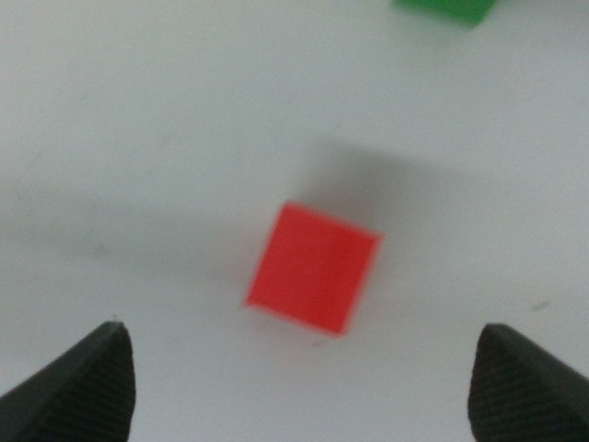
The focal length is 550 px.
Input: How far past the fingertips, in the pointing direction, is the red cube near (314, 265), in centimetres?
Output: about 10.4 cm
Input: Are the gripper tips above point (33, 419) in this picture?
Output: yes
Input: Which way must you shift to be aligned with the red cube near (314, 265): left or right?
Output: right
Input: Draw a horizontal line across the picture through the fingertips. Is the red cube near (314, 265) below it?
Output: no
